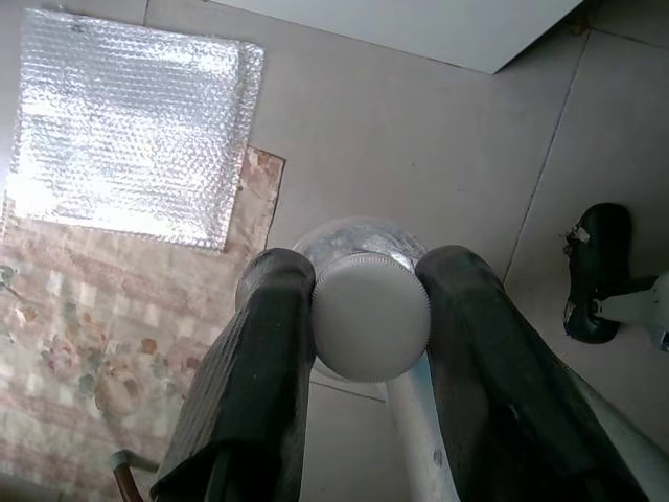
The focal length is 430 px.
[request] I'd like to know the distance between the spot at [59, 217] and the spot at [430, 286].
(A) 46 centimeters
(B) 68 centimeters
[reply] B
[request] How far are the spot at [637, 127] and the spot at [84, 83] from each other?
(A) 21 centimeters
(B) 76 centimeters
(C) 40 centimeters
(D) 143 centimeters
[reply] B
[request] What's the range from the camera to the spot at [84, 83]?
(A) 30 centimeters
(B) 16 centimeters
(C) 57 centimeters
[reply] C
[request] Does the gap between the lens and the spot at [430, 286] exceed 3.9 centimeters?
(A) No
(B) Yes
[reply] B
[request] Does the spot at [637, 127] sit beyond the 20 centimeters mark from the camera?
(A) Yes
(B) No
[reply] A
